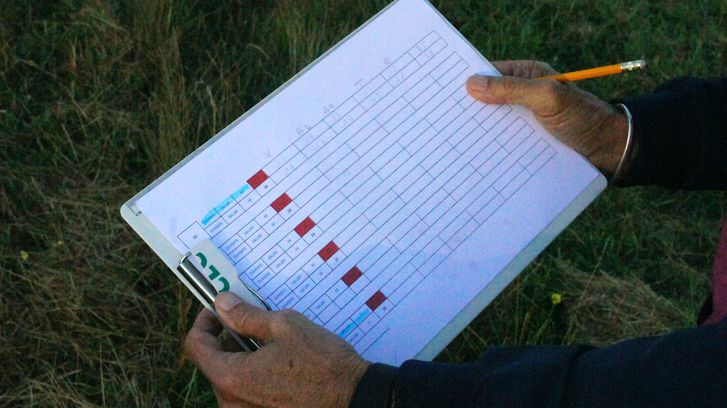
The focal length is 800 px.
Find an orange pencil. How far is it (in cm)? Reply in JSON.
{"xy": [598, 71], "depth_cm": 66.1}
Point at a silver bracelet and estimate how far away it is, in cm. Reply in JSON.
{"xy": [627, 142], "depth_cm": 69.6}
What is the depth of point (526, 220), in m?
0.62
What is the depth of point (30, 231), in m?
0.81
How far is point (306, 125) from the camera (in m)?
0.61
